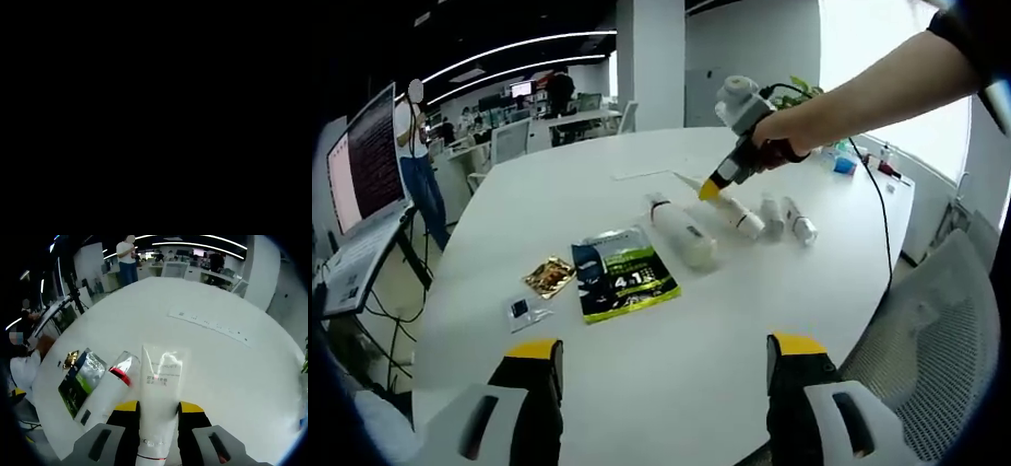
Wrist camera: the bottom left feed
[request] Depth to the spot at pixel 184,274, please.
A. 2590 millimeters
B. 1241 millimeters
[reply] B
[request] What depth would a depth sensor at the camera report for the tabletop at pixel 231,374?
A. 178 millimeters
B. 337 millimeters
C. 637 millimeters
[reply] A
[request] Which is farther away in this picture, the spot at pixel 149,299 or the spot at pixel 223,421?
A. the spot at pixel 149,299
B. the spot at pixel 223,421
[reply] A
[request] From where this photo was taken, how far away is the spot at pixel 143,302?
A. 1799 millimeters
B. 1063 millimeters
C. 371 millimeters
D. 628 millimeters
[reply] C
[request] Tell me whether the spot at pixel 198,395 is closer to the camera than the spot at pixel 92,292.
A. No
B. Yes
[reply] B
